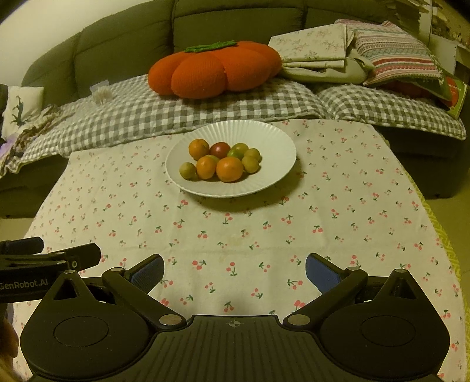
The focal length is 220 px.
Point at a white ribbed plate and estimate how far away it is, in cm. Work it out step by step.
Position in the image: (276, 147)
Opposite edges: (165, 164), (296, 153)
Apparent size = √((296 − 165)² + (164 − 153)²) = 131 px
Physical size ≈ 21.0 cm
Depth = focal length × physical size / apparent size = 220 × 21.0 / 131 = 35.3 cm
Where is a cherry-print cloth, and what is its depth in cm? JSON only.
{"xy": [346, 203], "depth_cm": 29.8}
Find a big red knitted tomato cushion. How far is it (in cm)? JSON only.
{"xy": [201, 72], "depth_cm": 41.4}
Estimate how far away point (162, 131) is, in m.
0.474
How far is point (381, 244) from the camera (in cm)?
24.4
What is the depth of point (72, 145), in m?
0.489
